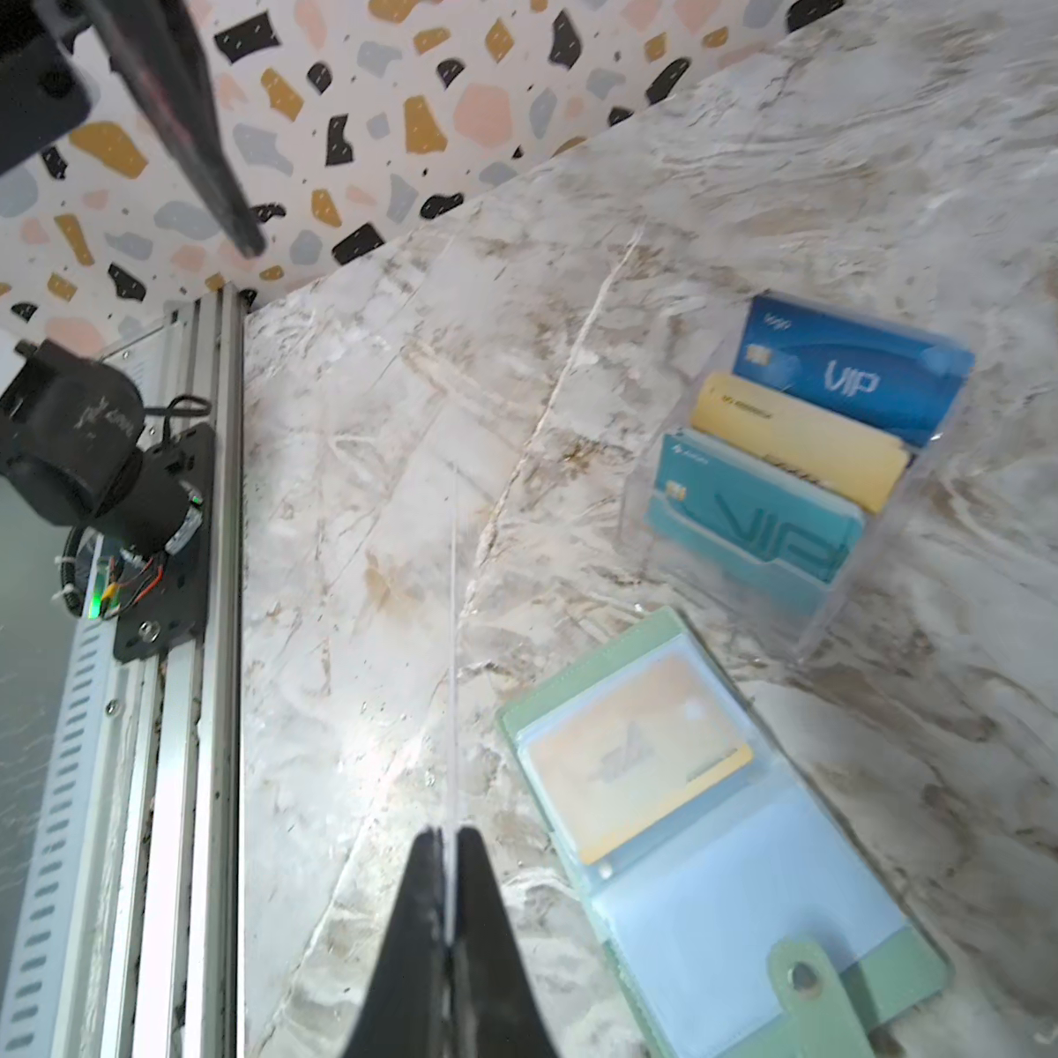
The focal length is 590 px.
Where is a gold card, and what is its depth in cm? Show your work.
Location: (645, 747)
Edge pixels: (551, 807), (723, 695)
Apparent size = √((723 − 551)² + (807 − 695)²) = 205 px
True size ≈ 9.0 cm
Depth = focal length × true size / apparent size = 590 × 9.0 / 205 = 25.9 cm
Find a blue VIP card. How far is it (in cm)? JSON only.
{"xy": [886, 372], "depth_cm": 25.8}
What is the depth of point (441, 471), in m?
0.408
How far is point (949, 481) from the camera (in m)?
0.289
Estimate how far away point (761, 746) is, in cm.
25.0
